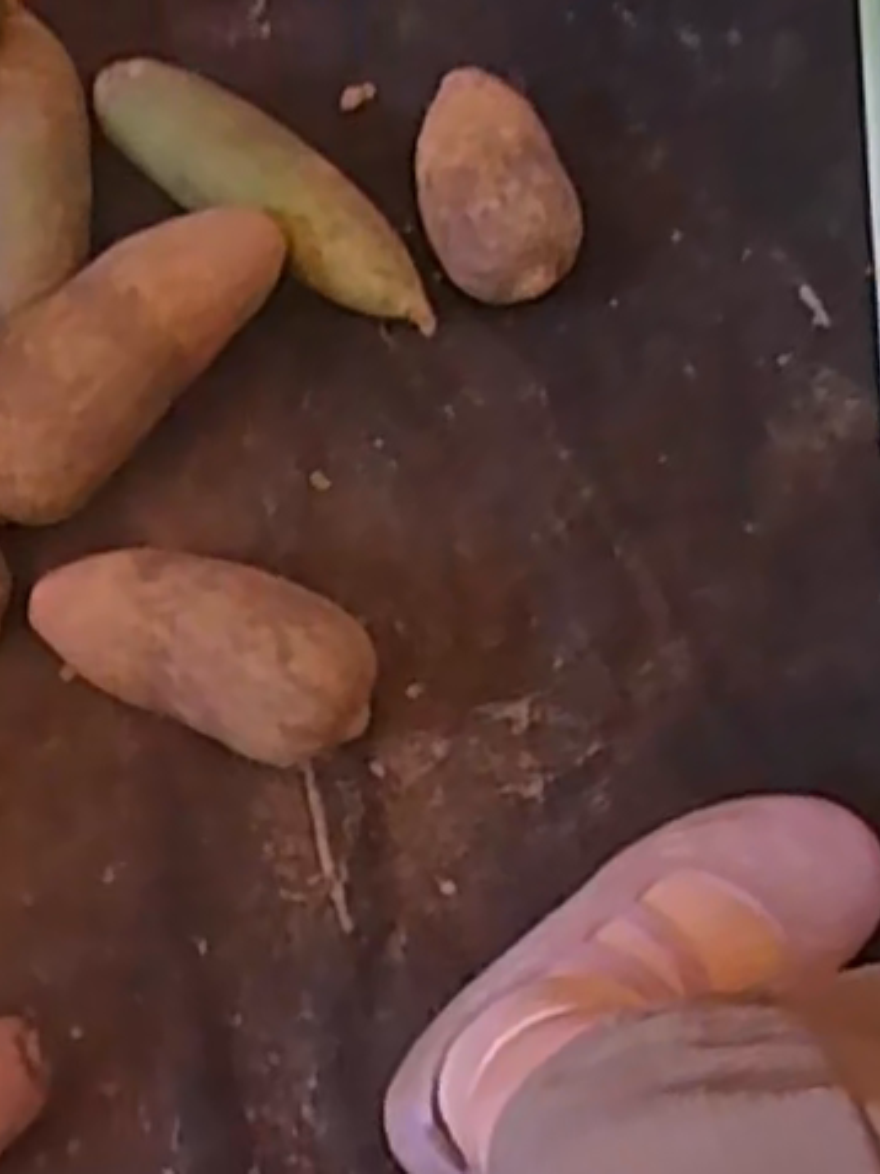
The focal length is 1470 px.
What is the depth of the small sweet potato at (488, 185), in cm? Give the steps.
Endpoints: (442, 78), (544, 293)
True span ≈ 11.9 cm
Span in the image = √((544 - 442)² + (293 - 78)²) = 238 px
Depth = focal length · true span / span in the image = 1470 · 11.9 / 238 = 73.5 cm
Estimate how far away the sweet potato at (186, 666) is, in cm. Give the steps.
Endpoints: (40, 578), (367, 724)
True span ≈ 16.1 cm
Span in the image = √((367 - 40)² + (724 - 578)²) = 358 px
Depth = focal length · true span / span in the image = 1470 · 16.1 / 358 = 66.1 cm
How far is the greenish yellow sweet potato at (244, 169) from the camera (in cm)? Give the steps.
Endpoints: (93, 89), (430, 303)
True span ≈ 19.8 cm
Span in the image = √((430 - 93)² + (303 - 89)²) = 399 px
Depth = focal length · true span / span in the image = 1470 · 19.8 / 399 = 72.9 cm
